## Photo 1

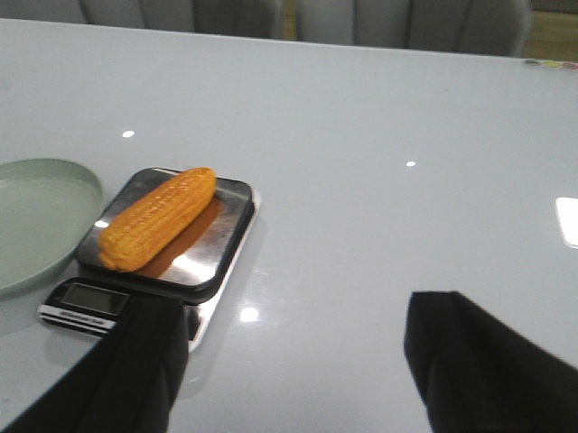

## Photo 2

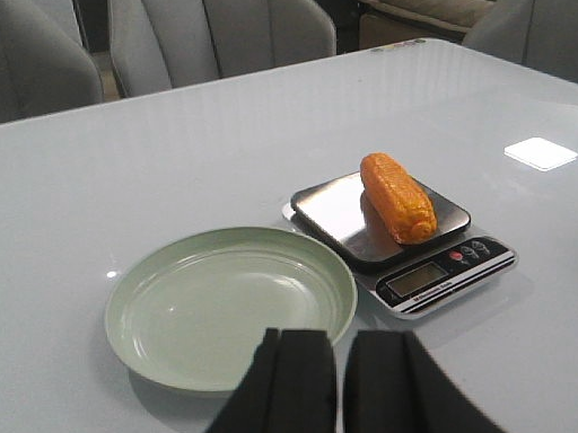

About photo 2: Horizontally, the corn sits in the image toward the right.
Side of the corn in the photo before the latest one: left.
